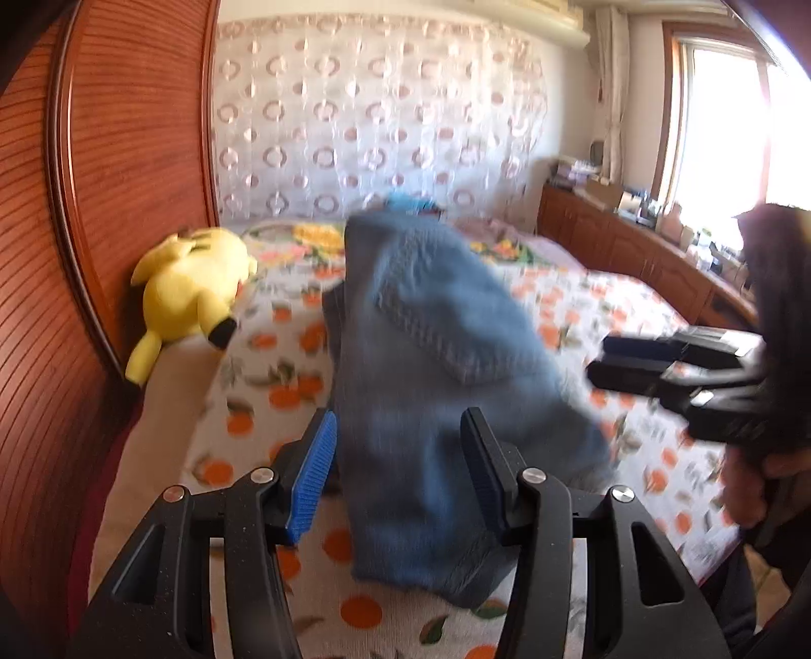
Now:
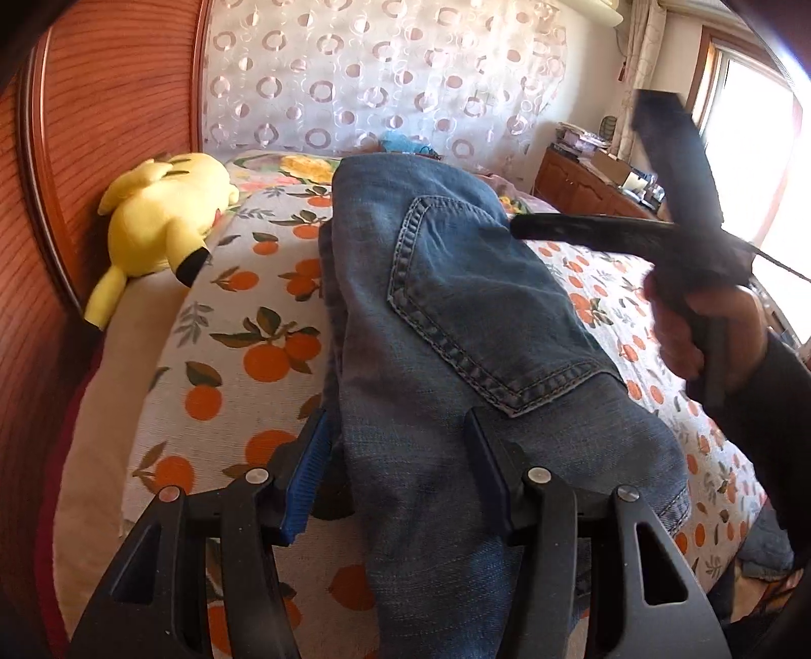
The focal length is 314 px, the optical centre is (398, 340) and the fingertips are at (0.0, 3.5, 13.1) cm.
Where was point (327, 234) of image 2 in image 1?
[330, 299]
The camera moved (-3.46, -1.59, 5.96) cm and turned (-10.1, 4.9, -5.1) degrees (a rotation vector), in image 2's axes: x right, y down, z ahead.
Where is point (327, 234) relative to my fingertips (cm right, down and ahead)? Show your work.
Same point in image 1: (330, 299)
Lens distortion: too large to triangulate
Estimated depth: about 21.9 cm
Right of the camera: about -5.3 cm
Down from the camera: about -7.9 cm
From the fingertips = (right, down, depth) - fingertips = (-5.3, -7.9, 21.9) - (0.0, 3.5, 13.1) = (-5.3, -11.4, 8.8) cm
Would closing now pinch that exact spot? no
